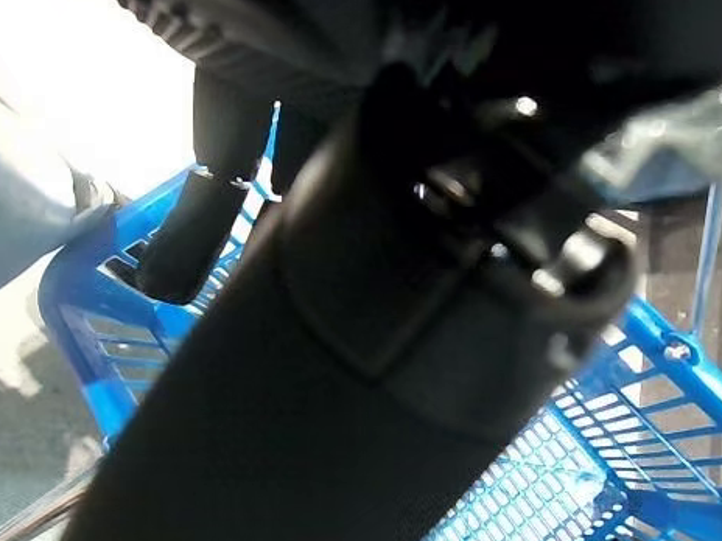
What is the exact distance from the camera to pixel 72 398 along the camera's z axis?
46.5 centimetres

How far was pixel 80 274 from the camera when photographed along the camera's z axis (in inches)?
10.41

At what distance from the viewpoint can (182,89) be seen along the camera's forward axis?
0.51 m

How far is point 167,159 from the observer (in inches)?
19.99

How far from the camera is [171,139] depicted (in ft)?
1.68

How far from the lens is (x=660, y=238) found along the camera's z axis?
0.69m

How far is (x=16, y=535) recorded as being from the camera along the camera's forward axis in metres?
0.44
